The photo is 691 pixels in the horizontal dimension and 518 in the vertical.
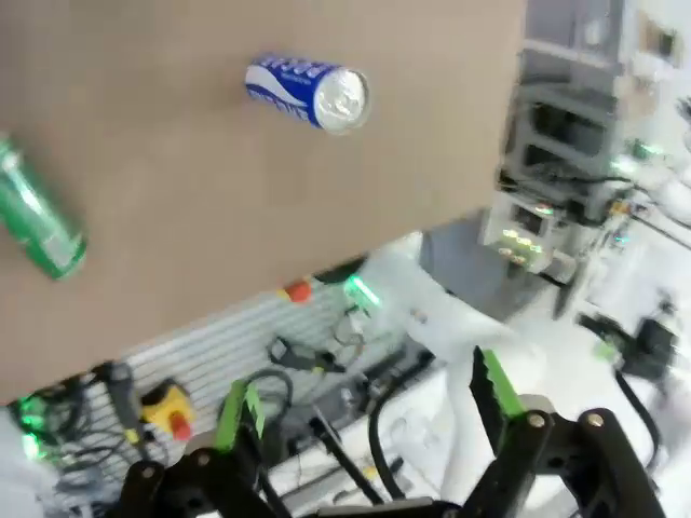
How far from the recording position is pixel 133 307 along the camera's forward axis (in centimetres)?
39.6

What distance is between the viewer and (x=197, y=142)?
348 millimetres

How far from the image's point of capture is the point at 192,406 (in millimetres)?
735

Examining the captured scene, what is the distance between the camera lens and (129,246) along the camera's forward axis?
0.357 meters

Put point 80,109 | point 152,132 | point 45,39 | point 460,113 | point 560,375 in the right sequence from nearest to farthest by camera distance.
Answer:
point 45,39
point 80,109
point 152,132
point 460,113
point 560,375

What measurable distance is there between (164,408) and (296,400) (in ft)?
1.240

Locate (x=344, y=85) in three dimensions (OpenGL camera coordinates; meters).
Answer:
(-0.001, 0.132, -0.269)

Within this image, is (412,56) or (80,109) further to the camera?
(412,56)

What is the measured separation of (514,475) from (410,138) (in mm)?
496

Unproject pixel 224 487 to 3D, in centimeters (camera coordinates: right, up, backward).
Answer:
(-3.1, -5.6, -8.5)

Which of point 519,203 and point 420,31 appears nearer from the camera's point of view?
point 420,31

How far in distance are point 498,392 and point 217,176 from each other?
0.349 m

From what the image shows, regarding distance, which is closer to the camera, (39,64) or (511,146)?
(39,64)

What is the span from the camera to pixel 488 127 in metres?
0.612

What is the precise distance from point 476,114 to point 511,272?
304.1 cm

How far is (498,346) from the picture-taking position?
596 millimetres

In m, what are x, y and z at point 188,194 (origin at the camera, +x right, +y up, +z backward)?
(-0.160, 0.071, -0.372)

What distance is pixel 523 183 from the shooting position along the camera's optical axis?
2.291 meters

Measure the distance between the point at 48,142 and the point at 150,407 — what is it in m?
0.528

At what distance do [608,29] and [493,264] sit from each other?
224.8 cm

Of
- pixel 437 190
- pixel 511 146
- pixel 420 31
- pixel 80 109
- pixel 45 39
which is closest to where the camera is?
pixel 45 39

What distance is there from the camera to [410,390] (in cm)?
106.9

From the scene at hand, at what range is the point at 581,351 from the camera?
2654mm
